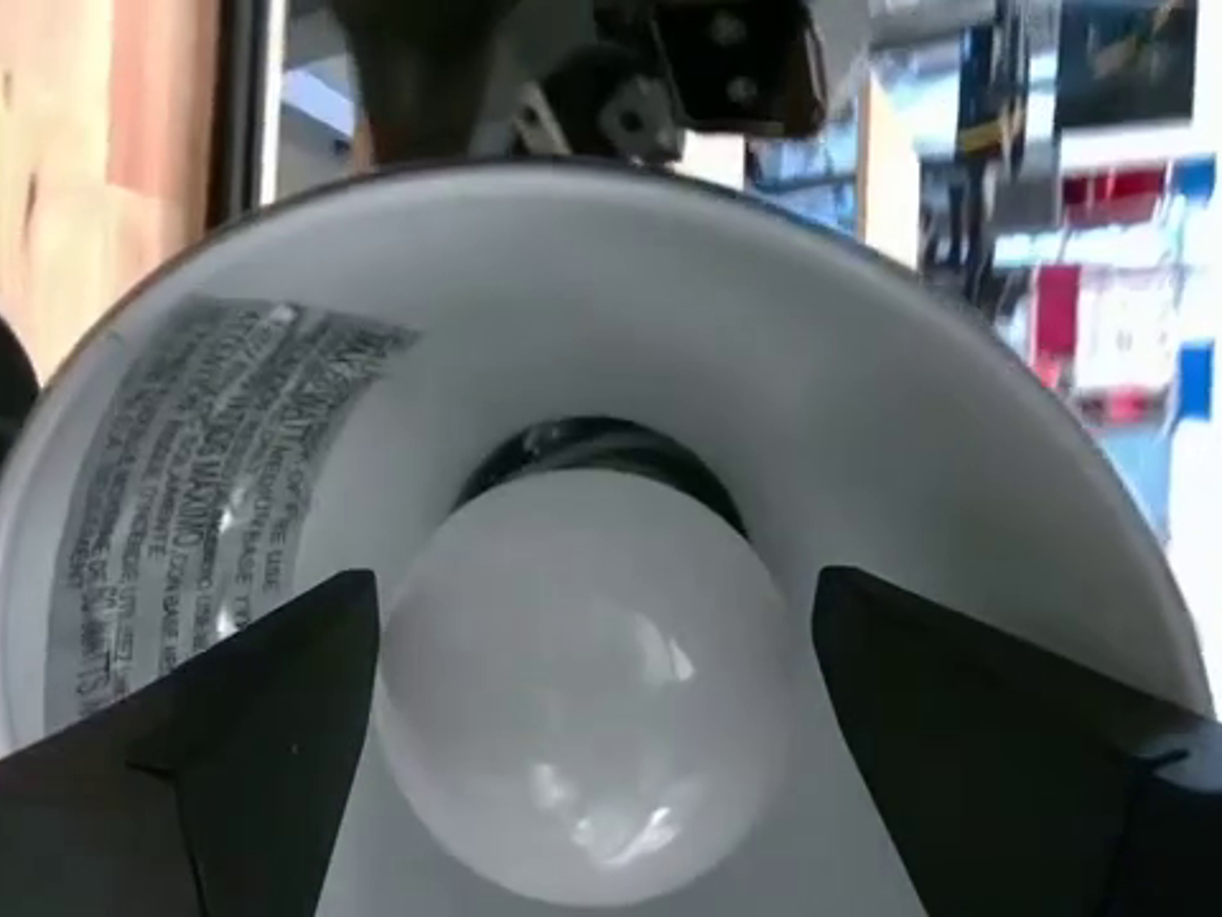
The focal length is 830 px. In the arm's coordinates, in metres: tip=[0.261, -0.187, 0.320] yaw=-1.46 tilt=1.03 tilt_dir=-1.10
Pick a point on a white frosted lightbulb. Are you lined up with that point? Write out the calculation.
White frosted lightbulb: at (586, 663)
Going straight down, the gripper lands at: (606, 600)
Error right in the image ≈ -0.009 m
Error up in the image ≈ -0.006 m
Image right, in the arm's axes = (cos(yaw), sin(yaw)) = (cos(-1.46), sin(-1.46)) = (0.111, -0.994)
Image up, in the arm's axes = (-sin(yaw), cos(yaw)) = (0.994, 0.111)
Move = error right * image right + error up * image up = -0.009 * (0.111, -0.994) + (-0.006) * (0.994, 0.111) = (-0.007, 0.008) m
Goal = tip + move = (0.261, -0.187) + (-0.007, 0.008) = (0.254, -0.179) m
Length of the move = sqrt((-0.007)^2 + 0.008^2) = 0.011 m
Lined up (within 0.02 m)? 0.011 < 0.02, so yes
